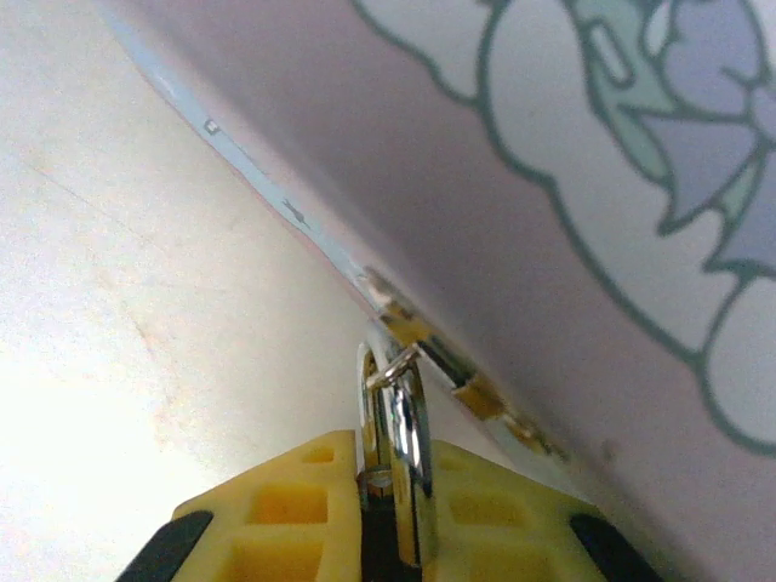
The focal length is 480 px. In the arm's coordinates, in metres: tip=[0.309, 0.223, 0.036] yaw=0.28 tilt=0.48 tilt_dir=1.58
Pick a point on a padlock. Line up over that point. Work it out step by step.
Padlock: pixel (395, 418)
Where the gripper would land: (392, 461)
Offset right in the picture ~ -0.003 m
Offset up in the picture ~ 0.015 m
Picture right, in the arm's axes = (cos(yaw), sin(yaw)) = (cos(0.28), sin(0.28)) = (0.961, 0.276)
Picture up, in the arm's axes = (-sin(yaw), cos(yaw)) = (-0.276, 0.961)
Move = offset right * picture right + offset up * picture up = -0.003 * (0.961, 0.276) + 0.015 * (-0.276, 0.961) = (-0.007, 0.014) m
New position = tip + move = (0.309, 0.223) + (-0.007, 0.014) = (0.302, 0.237) m
Length of the move = sqrt((-0.007)**2 + 0.014**2) = 0.016 m
Lined up before the move (within 0.02 m)? 0.016 < 0.02, so yes
